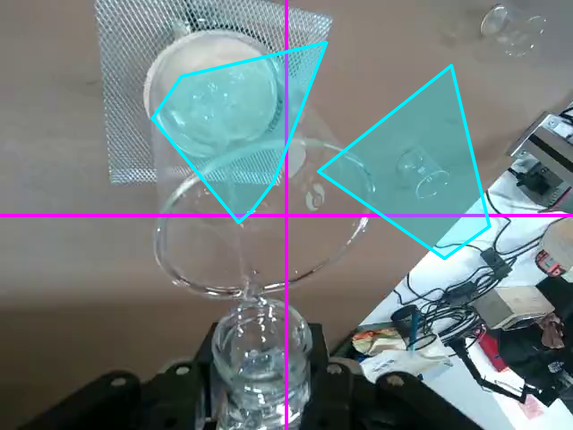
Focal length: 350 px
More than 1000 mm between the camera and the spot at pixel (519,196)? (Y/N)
N
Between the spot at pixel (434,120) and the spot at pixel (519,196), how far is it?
around 366 mm
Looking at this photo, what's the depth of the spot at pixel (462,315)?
around 1128 mm
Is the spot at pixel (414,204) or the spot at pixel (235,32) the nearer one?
the spot at pixel (235,32)
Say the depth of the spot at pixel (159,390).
around 98 mm
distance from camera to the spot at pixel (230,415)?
around 124 mm
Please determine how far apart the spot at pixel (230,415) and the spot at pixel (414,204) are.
around 545 mm
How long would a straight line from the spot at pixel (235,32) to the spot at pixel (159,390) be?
around 176 mm
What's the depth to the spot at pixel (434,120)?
around 472 mm
